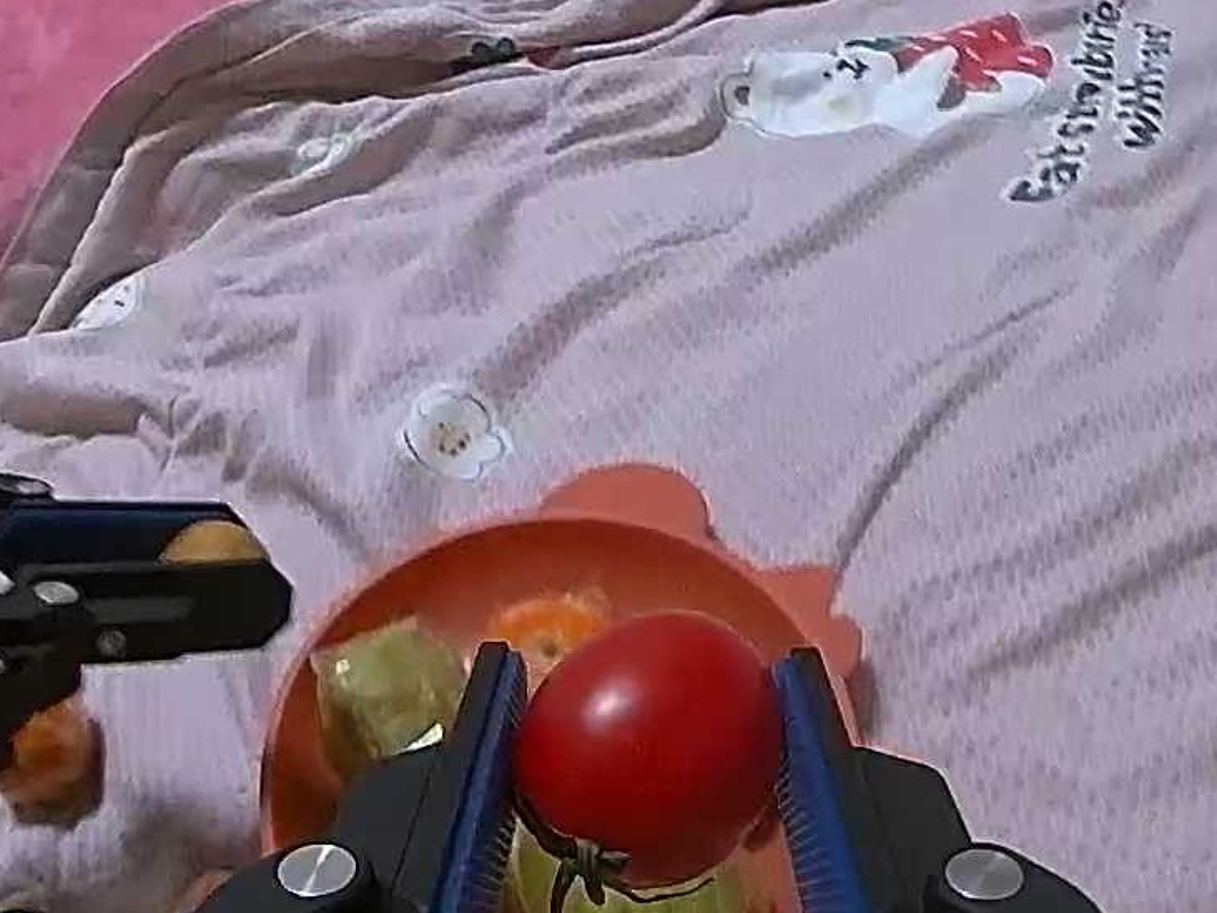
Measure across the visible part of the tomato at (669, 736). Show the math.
True size ≈ 3.0 cm
Opposite edges: (550, 834), (760, 662)
Apparent size = √((760 - 550)² + (834 - 662)²) = 271 px
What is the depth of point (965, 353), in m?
0.301
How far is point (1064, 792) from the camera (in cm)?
18.9
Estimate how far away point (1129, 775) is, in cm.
18.7
